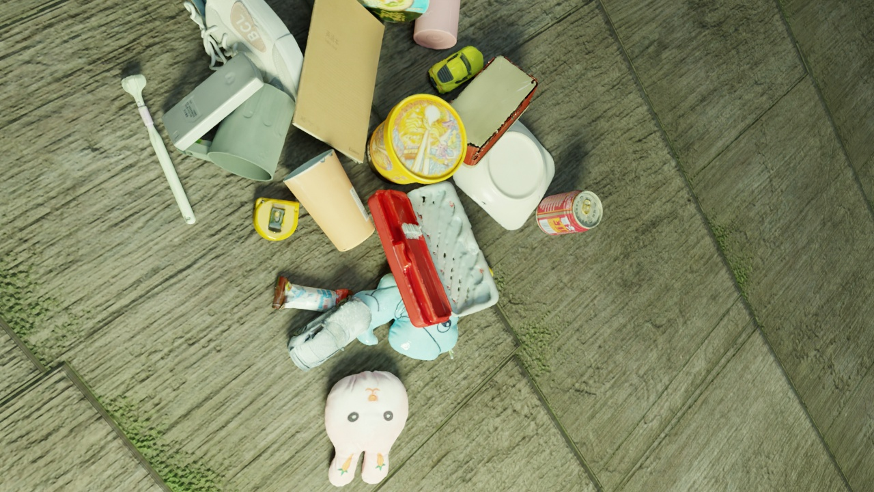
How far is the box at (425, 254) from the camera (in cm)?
88.8
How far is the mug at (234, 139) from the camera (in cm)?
79.1
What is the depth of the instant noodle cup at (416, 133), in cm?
87.6
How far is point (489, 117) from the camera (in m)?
0.905
